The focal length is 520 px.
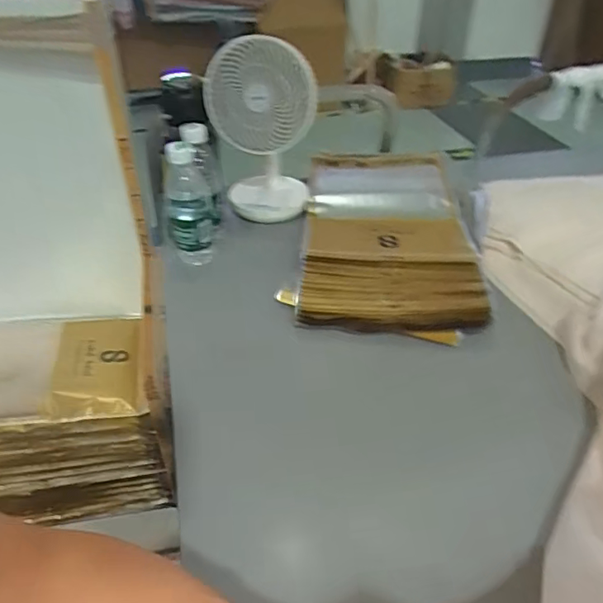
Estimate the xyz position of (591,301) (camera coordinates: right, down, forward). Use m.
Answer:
(0.360, -0.001, 0.647)

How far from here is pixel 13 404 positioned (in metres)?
0.70

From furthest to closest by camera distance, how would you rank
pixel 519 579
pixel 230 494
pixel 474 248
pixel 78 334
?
pixel 78 334 > pixel 474 248 > pixel 230 494 > pixel 519 579

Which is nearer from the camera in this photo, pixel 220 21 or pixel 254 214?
pixel 254 214

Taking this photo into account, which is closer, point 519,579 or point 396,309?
point 519,579

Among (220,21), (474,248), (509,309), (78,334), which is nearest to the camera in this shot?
(509,309)

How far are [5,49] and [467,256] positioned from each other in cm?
62.6

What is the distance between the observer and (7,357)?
30.30 inches

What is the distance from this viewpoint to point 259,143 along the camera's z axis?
77.9 cm

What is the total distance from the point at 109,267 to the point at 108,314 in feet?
0.32

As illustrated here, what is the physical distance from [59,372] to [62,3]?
47.7 cm

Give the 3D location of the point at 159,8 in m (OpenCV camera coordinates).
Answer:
(-0.635, -1.312, 2.332)

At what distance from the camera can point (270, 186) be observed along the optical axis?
0.91 metres

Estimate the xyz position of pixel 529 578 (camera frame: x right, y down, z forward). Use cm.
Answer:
(18.3, 22.3, 41.8)

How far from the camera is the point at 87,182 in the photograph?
2.412 ft

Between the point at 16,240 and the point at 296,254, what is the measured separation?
434mm

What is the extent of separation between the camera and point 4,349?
78.6cm

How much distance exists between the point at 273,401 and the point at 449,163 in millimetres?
661

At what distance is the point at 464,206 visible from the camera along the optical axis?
87.6 cm

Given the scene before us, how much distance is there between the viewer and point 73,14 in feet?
1.87

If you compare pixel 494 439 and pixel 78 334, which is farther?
pixel 78 334

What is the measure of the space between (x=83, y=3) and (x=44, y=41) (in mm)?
70

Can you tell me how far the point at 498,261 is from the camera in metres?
0.76
